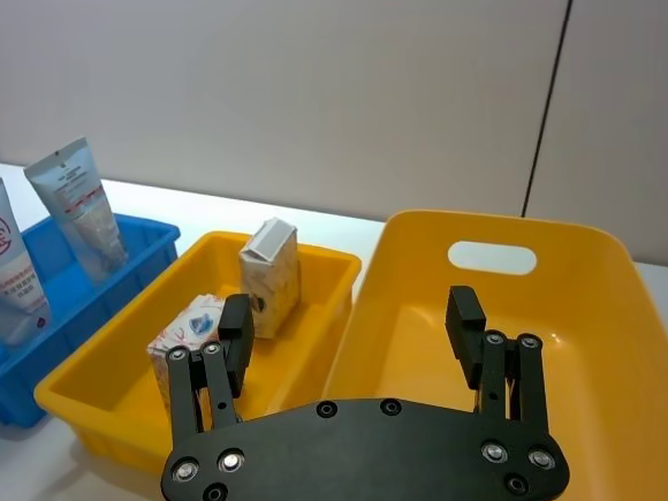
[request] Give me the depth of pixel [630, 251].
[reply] 56.6 cm.
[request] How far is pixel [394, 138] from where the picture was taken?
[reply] 59.0 cm.
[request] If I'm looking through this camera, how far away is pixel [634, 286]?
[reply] 34.5 cm.
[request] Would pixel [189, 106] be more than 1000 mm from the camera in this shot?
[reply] No.
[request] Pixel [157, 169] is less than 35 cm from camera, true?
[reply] No.
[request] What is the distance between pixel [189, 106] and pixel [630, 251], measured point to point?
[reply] 63.1 cm.
